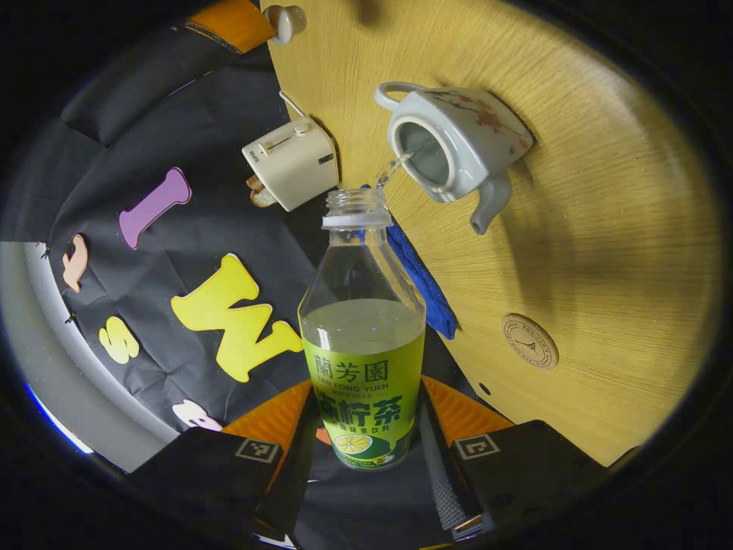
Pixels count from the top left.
Prompt: Compute the depth of pixel (205,436) in camera coordinates. Use a full sentence.
Response: The distance between the lens and pixel (205,436) is 55 mm.

Prompt: What is the distance between the camera and pixel (303,230)? Use a full sentence.
Response: Pixel (303,230) lies at roughly 573 mm from the camera.

Prompt: Camera-to-pixel (215,374) range? Use a full sentence.
Response: Pixel (215,374) appears at a camera distance of 599 mm.

Prompt: So how far is pixel (303,230) from pixel (171,202)? Use a full sentence.
Response: A string stretched from pixel (303,230) to pixel (171,202) would measure 438 mm.

Prompt: Need the closer of pixel (277,439) and pixel (171,202) to the camera. Use a full sentence.
Response: Weighing pixel (277,439) against pixel (171,202) for camera distance, the nearer is pixel (277,439).

Prompt: I want to know how far pixel (242,405) is from the camera. Use a full sentence.
Response: In camera coordinates, pixel (242,405) has a depth of 626 mm.

Prompt: I'm wondering how far pixel (277,439) is from pixel (215,374). Use a full sentence.
Response: Between pixel (215,374) and pixel (277,439), the distance is 745 mm.

Prompt: what is distance of pixel (333,336) to the camera
Use a full sentence.
Response: Pixel (333,336) is at a depth of 84 mm.

